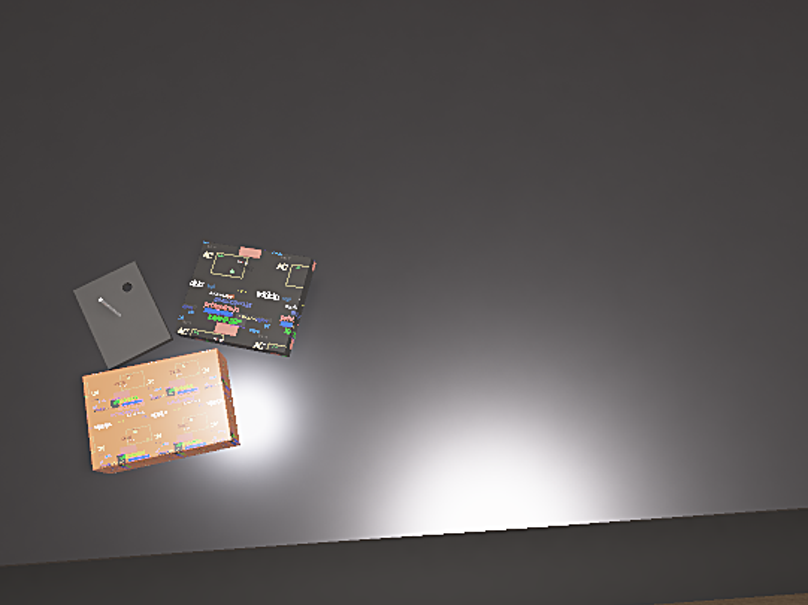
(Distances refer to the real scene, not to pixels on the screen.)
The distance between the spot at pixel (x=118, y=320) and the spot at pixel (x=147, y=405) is 145 mm.
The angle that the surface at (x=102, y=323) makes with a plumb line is 90°.
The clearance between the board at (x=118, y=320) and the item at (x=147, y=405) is 16 mm.
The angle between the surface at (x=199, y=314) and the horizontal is 12°.
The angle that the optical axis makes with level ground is 72°.
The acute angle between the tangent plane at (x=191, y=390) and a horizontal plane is 0°.
